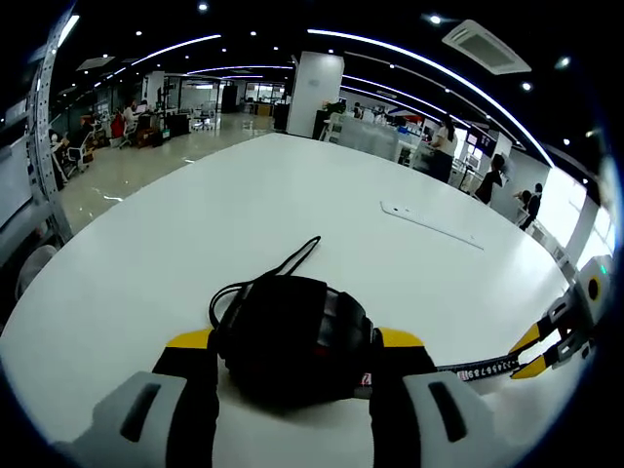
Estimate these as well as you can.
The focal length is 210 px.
distance camera to the surface at [360, 96]:
501.9 centimeters
est. distance the surface at [360, 96] to the surface at [472, 269]:
661.6 centimeters
the surface at [147, 299] camera depth:
14.3 centimeters
estimated 3D distance, the surface at [300, 76] to the surface at [190, 261]:
592.9 centimeters
depth reading for the surface at [300, 76]:
424.8 centimeters
est. distance the surface at [277, 171] to the surface at [286, 223]:
21.0 centimeters
the surface at [472, 269] depth value:
27.4 centimeters
